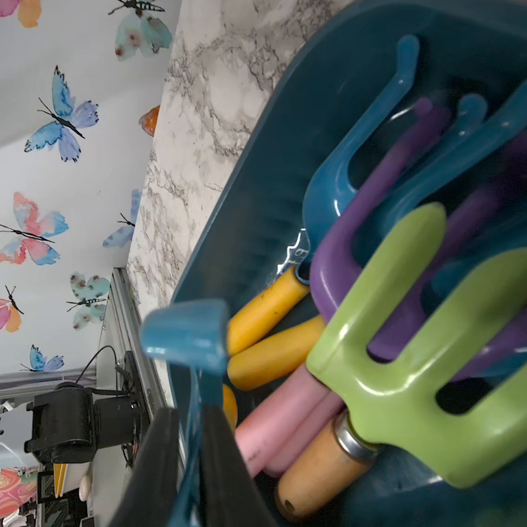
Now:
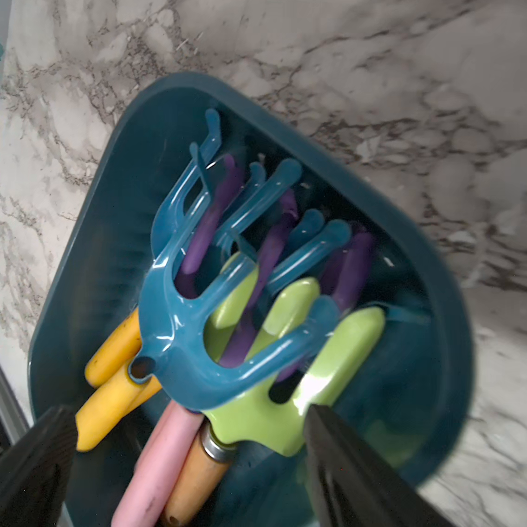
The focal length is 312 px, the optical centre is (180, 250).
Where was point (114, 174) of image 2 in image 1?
[273, 128]
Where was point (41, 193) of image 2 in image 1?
[191, 165]
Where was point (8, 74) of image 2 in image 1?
[174, 58]
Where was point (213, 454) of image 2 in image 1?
[348, 448]
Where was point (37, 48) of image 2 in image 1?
[203, 27]
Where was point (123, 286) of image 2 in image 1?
[263, 257]
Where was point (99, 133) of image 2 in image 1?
[255, 102]
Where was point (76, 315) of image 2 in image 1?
[214, 276]
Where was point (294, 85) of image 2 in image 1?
out of view
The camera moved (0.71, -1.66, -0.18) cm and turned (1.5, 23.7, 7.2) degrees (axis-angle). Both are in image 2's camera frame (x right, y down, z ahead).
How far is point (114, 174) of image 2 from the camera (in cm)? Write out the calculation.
In image 1: (273, 128)
Lens distortion: small, but non-square pixels can throw off triangulation
Estimated depth ≈ 16.3 cm
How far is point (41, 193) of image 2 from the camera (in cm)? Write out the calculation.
In image 1: (191, 165)
Lens distortion: small, but non-square pixels can throw off triangulation
Estimated depth ≈ 35.1 cm
